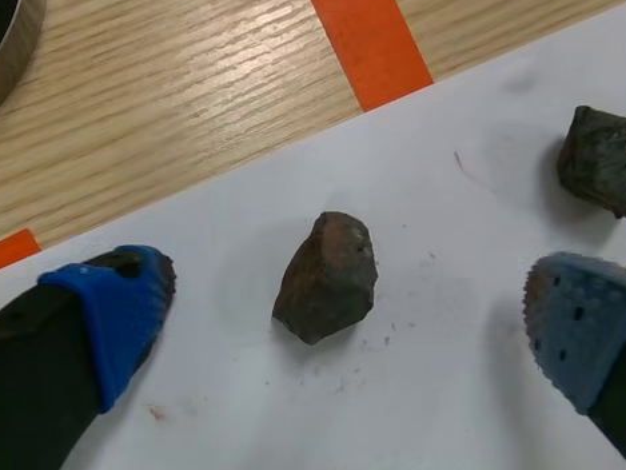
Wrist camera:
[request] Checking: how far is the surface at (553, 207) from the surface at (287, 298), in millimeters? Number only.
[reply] 73
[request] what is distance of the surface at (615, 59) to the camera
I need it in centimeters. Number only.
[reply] 14.3
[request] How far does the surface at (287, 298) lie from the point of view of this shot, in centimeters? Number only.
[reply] 11.1
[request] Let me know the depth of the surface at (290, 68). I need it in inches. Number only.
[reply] 5.0
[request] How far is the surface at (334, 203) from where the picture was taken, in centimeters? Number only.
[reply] 12.6
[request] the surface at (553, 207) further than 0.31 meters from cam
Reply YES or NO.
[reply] NO.
